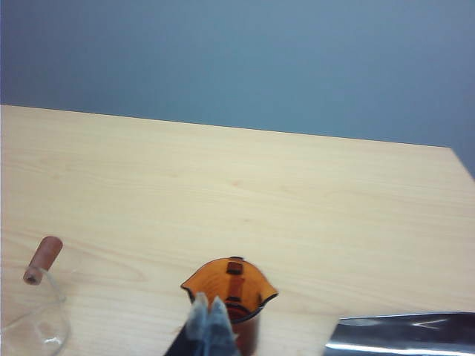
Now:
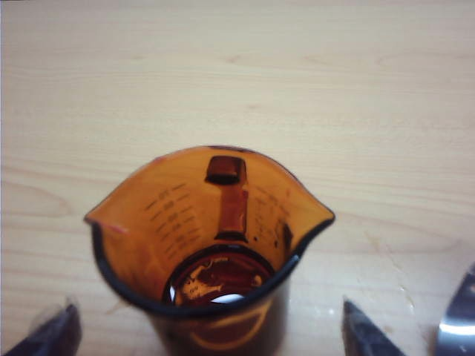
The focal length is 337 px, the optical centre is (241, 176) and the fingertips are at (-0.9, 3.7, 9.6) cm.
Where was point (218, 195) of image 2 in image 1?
[229, 279]
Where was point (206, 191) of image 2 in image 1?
[225, 277]
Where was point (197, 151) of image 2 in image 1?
[223, 259]
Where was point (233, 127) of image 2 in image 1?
[234, 234]
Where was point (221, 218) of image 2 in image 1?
[230, 290]
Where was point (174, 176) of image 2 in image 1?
[213, 269]
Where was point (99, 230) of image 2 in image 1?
[190, 291]
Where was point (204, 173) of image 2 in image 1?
[225, 268]
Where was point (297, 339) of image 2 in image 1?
[262, 351]
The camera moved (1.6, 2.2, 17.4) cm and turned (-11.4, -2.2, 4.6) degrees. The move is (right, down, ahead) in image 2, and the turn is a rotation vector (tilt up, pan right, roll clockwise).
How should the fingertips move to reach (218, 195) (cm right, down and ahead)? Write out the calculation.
Same point in image 1: (229, 279)
Lens distortion: small, but there's too little parallax to triangulate reliably
Estimated depth ≈ 12.8 cm
Right of the camera = (x − centre x) × depth / focal length = (218 − 241) × 12.8 / 337 = -0.9 cm
Down from the camera = (y − centre y) × depth / focal length = (195 − 176) × 12.8 / 337 = 0.7 cm
Offset = (right, down, depth) − fingertips = (-0.9, 0.7, 12.8) − (-0.9, 3.7, 9.6) = (0.0, -3.0, 3.2) cm
Between the fingers? no
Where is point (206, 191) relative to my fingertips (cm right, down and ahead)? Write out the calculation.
Same point in image 1: (225, 277)
Lens distortion: small
Corrected for the turn = (225, 277) rotated by (11.4, 2.2, -4.6) degrees = (244, 208)
Disparity in x = 244 − 206 = 38 px
Pixels from centre = 244 − 241 = 3 px
Depth = (focal length × move right − pixels from centre × move ahead) / disparity = (337 × 1.6 − 3 × 17.4) / 38 = (539.2 − 52.2) / 38 = 487 / 38 = 12.8 cm
Right of the camera = (x − centre x) × depth / focal length = (206 − 241) × 12.8 / 337 = -1.3 cm
Down from the camera = (y − centre y) × depth / focal length = (191 − 176) × 12.8 / 337 = 0.6 cm
Offset = (right, down, depth) − fingertips = (-1.3, 0.6, 12.8) − (-0.9, 3.7, 9.6) = (-0.4, -3.1, 3.2) cm
Between the fingers? no
